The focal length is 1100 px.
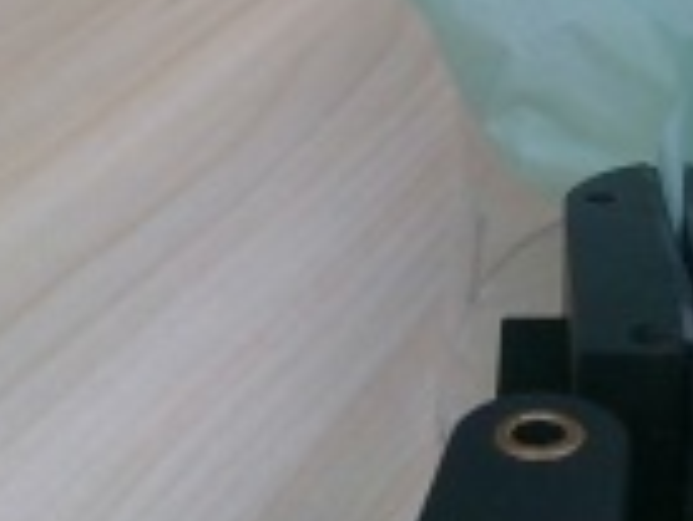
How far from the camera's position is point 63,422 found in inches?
10.76

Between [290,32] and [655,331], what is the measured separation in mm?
296

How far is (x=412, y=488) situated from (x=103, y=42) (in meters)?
0.176

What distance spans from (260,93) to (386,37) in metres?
0.049

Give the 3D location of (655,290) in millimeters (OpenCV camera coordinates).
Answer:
(25, 3, 86)

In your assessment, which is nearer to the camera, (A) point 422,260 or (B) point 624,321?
(B) point 624,321

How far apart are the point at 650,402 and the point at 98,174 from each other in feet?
0.856

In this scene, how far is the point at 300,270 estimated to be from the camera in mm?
303

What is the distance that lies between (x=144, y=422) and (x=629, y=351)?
0.683ft

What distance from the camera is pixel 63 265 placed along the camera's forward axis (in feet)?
0.990

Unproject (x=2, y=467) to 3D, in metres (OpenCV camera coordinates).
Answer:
(-0.074, 0.045, 0.266)

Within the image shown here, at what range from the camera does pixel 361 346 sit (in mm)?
288

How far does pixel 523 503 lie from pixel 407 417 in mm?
212

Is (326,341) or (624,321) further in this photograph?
(326,341)

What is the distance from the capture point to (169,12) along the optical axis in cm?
36.6

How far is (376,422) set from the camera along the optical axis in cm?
27.4

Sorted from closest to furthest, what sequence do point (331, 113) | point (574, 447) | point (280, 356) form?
point (574, 447)
point (280, 356)
point (331, 113)

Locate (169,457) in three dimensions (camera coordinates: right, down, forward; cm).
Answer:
(-3.9, 4.5, 26.8)

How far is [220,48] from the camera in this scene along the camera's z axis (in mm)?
357

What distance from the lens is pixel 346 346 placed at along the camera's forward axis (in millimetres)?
288

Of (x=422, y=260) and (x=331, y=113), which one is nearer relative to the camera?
(x=422, y=260)

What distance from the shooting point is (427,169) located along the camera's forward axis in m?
0.328

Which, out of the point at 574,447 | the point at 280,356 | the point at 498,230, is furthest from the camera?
the point at 498,230
